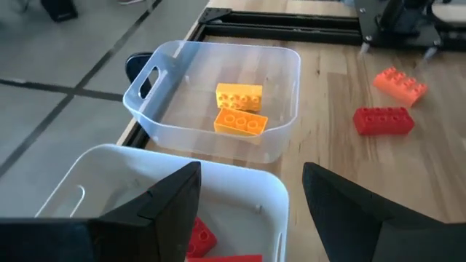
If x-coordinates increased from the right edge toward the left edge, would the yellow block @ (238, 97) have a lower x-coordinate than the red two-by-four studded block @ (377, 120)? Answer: no
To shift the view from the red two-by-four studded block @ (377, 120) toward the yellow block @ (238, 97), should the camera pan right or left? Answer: left
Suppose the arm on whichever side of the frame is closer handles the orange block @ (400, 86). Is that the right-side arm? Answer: yes
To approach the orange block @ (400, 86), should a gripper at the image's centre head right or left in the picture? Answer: right
